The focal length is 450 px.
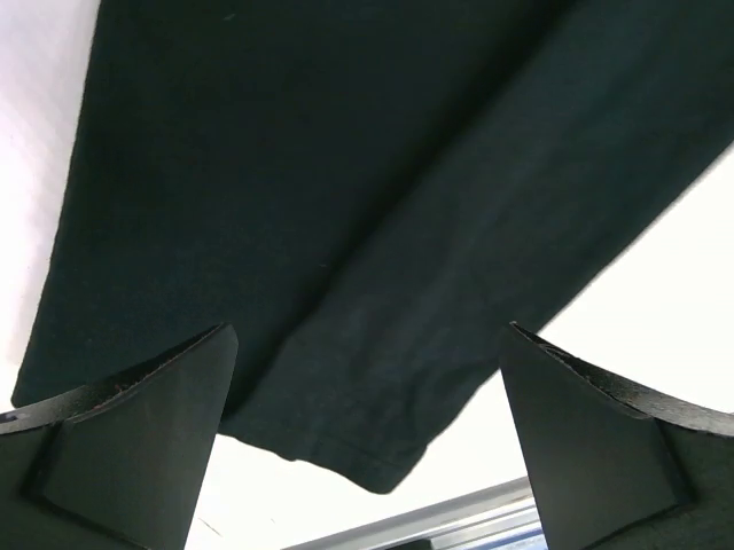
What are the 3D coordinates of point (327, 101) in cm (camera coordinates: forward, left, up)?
(15.4, 1.2, 6.3)

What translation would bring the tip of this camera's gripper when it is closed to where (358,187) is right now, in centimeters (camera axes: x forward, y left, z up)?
(2.4, 0.0, 5.5)

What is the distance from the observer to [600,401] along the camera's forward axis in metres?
0.084

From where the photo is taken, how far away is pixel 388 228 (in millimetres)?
186

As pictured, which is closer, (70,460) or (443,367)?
(70,460)

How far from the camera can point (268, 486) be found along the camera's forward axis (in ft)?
0.964

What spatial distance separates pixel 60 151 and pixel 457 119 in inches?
5.44

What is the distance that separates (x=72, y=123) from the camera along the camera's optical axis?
14.7 centimetres

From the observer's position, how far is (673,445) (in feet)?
0.207

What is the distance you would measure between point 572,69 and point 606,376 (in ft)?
0.382

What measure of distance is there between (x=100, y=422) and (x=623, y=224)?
20.9 cm

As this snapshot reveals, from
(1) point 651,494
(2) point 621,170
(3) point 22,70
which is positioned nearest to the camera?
(1) point 651,494

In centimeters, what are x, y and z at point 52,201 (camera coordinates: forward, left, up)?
(16.2, 11.2, 3.1)

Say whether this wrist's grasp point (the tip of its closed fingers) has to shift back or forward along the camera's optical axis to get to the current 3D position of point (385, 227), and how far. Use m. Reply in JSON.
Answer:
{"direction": "forward", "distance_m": 0.036}

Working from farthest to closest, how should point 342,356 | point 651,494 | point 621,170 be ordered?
point 342,356, point 621,170, point 651,494

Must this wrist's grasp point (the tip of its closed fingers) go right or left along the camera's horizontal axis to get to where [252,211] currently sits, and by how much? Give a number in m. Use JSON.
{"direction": "left", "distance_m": 0.041}

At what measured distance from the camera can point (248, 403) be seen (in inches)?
8.71

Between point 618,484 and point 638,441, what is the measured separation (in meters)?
0.011

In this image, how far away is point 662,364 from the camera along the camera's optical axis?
10.80 inches

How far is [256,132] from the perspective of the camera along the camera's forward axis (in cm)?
15.7

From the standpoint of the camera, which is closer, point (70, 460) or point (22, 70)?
point (70, 460)

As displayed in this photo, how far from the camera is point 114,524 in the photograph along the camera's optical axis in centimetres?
8.2

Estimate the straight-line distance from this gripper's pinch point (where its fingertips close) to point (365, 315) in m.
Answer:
0.062

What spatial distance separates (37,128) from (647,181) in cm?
23.2

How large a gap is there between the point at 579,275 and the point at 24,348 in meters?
0.257

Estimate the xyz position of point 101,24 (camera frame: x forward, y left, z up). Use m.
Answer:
(0.132, 0.077, 0.078)

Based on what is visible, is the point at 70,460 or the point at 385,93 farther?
the point at 385,93
